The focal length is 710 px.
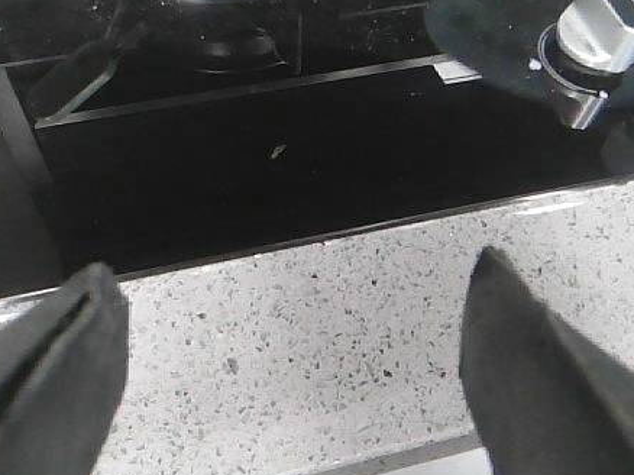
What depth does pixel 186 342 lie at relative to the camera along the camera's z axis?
0.28m

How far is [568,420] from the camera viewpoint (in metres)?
0.09

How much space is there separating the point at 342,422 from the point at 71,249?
126 mm

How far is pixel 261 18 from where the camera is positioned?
1.171ft

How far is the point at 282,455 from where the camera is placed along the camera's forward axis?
25.8 centimetres

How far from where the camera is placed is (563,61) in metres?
0.34

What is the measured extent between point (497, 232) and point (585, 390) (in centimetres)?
22.7

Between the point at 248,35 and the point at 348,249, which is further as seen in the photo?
the point at 248,35

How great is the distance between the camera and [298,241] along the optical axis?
296 millimetres

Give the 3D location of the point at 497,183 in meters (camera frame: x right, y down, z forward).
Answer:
(0.080, -0.024, 0.315)

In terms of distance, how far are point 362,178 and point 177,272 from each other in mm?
89

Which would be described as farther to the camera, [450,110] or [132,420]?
[450,110]

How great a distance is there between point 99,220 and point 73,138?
46 millimetres

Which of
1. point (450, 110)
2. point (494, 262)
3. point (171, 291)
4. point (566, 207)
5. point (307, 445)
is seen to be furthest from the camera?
point (450, 110)

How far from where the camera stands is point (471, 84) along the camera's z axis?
34.1 cm

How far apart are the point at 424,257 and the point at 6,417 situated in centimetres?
23.5

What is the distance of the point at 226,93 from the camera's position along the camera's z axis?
33.1cm

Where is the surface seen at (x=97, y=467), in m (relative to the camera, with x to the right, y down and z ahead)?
(-0.075, 0.077, 0.252)

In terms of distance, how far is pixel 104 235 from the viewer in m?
0.29

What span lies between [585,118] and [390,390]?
163 millimetres

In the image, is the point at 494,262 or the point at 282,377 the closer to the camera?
the point at 494,262

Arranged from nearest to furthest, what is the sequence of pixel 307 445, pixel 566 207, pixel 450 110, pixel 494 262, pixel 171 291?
pixel 494 262, pixel 307 445, pixel 171 291, pixel 566 207, pixel 450 110

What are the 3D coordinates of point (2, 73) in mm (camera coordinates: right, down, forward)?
(-149, -78, 331)
